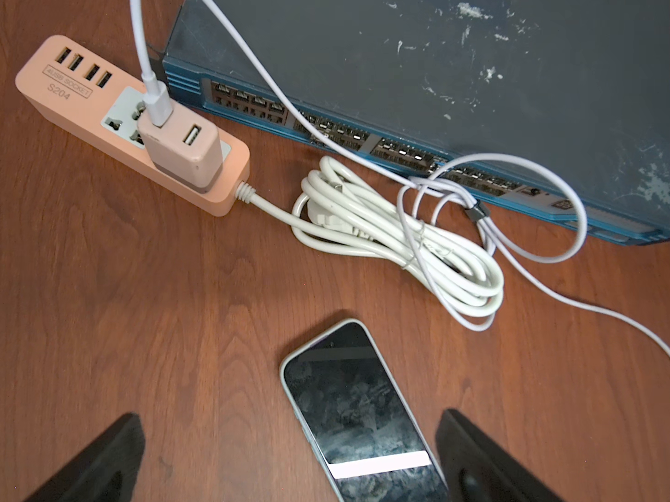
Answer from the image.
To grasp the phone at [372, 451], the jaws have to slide right.
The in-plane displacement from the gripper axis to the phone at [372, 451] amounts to 0.06 m right and 0.14 m down.
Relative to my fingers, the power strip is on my left.
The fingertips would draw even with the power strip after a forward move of 0.17 m.
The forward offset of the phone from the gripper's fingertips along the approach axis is 0.07 m.
